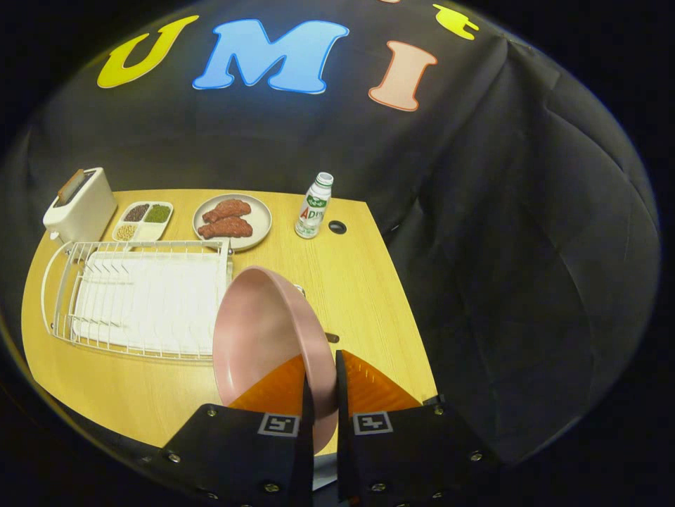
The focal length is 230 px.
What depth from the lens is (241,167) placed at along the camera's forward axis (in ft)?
1.97

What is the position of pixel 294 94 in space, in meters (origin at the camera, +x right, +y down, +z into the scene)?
(-0.100, -0.469, 0.443)

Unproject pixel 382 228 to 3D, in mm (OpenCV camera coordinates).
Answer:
(201, -127, 1002)

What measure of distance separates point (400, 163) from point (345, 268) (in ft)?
1.54

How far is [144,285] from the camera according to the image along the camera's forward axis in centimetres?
34.5

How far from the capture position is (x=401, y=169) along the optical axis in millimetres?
744

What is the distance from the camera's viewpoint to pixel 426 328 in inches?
32.96

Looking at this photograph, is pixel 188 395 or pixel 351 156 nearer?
pixel 188 395

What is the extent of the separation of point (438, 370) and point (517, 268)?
53.9 cm

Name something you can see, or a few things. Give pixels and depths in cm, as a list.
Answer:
- emptied dish rack (140, 303): 31.9 cm
- plate (264, 337): 19.8 cm
- counter (363, 296): 52.5 cm

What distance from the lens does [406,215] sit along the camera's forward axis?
957 millimetres

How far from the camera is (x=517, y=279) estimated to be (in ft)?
1.72

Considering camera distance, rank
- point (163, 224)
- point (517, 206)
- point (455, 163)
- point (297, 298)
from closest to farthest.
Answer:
point (297, 298) < point (163, 224) < point (517, 206) < point (455, 163)

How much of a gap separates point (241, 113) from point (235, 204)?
0.29m

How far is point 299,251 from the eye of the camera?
55.7 cm

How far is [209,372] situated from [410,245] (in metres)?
0.88

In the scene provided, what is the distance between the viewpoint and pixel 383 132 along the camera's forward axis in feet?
1.96

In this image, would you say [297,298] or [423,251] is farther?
[423,251]
